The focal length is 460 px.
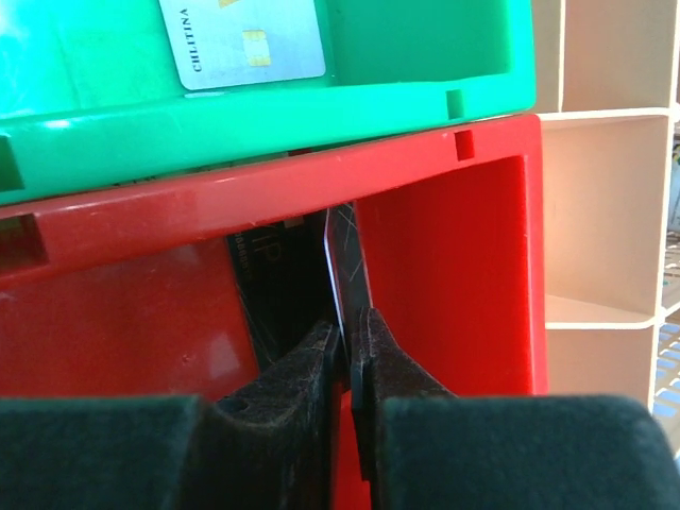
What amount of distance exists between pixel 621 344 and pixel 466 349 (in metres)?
0.075

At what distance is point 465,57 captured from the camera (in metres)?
0.130

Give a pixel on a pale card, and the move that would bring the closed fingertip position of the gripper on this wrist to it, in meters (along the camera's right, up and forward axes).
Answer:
(243,36), offset (-0.034, 0.089, 0.001)

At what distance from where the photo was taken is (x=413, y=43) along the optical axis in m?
0.143

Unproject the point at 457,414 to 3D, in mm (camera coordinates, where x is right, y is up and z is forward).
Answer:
(8, -11, 32)

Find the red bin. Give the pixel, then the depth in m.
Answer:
(449, 244), 0.152 m

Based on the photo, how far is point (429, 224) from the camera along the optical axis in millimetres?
156

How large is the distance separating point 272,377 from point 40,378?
0.264 feet

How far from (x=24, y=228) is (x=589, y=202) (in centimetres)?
19.5

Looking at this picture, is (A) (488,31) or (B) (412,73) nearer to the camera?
(A) (488,31)

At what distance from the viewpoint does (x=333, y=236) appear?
0.138 metres

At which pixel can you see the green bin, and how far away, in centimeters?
(237, 122), 7.6 centimeters

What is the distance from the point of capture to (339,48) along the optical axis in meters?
0.169

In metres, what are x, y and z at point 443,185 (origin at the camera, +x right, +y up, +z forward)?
(0.034, 0.023, 0.148)

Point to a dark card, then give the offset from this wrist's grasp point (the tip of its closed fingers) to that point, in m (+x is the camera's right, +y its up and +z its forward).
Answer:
(341, 255), offset (-0.003, 0.019, -0.010)

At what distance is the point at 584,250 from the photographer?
0.630ft

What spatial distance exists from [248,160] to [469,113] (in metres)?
0.058

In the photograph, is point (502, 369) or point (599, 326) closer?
point (502, 369)

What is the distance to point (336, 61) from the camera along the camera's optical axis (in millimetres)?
172

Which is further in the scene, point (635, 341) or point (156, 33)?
point (635, 341)

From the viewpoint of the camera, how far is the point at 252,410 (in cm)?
7.0
